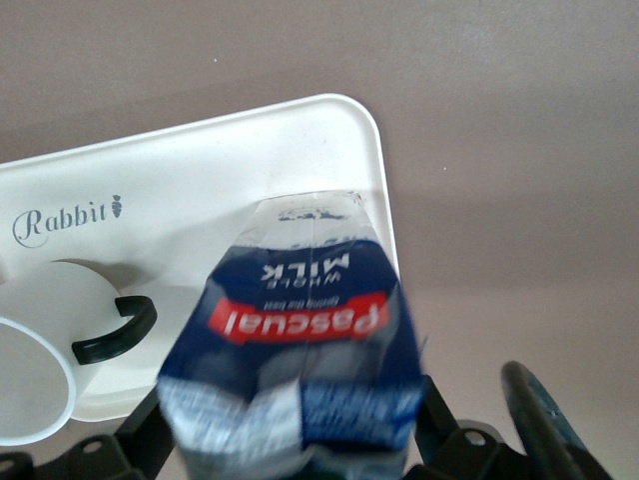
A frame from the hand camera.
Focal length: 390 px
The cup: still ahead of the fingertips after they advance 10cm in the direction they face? No
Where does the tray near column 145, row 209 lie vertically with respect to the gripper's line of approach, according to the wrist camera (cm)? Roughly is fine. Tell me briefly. 7cm up relative to the gripper axis.
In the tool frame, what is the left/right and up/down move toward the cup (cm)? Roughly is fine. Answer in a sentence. That's 14cm to the left and 0cm up.
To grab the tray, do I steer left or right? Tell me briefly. Left, that's it.
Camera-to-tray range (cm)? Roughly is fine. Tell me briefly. 28cm or so.
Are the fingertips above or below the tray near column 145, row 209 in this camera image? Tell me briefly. In the camera image, the fingertips are below the tray near column 145, row 209.
